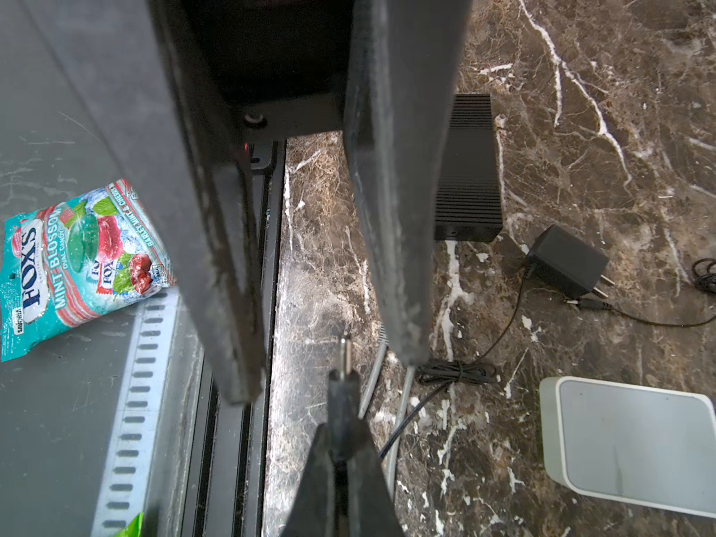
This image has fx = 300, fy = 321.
**Question:** what depth is the black barrel plug @ [343, 395] at
No need to be exact. Use a full sentence.
**Answer:** Judging by eye, the black barrel plug @ [343, 395] is 7cm from the camera.

**Question:** How far away does point [483, 494] sit from the point where this was shot? No need to be exact. Tell me briefly.
**Answer:** Along the camera's viewing axis, point [483, 494] is 22cm out.

**Question:** Which one's nearer, the switch @ [634, 442] or point [311, 125]? Use a full sentence.
**Answer:** Of the switch @ [634, 442] and point [311, 125], the one in front from the camera's view is point [311, 125].

**Question:** Is the separation between the black power adapter @ [564, 265] and the camera under 20cm?
**Answer:** no

**Question:** what is distance of the black ribbed box @ [466, 167] to the camera
No need to be exact. Use a full sentence.
**Answer:** Judging by eye, the black ribbed box @ [466, 167] is 28cm from the camera.

**Question:** the depth at point [253, 436]? No need to be exact. Tell me briefly.
**Answer:** The estimated depth of point [253, 436] from the camera is 24cm.

**Question:** Can you tell me whether point [665, 146] or point [668, 502] is closer to the camera? Use a full sentence.
**Answer:** Of point [668, 502] and point [665, 146], the one nearer the lens is point [668, 502].

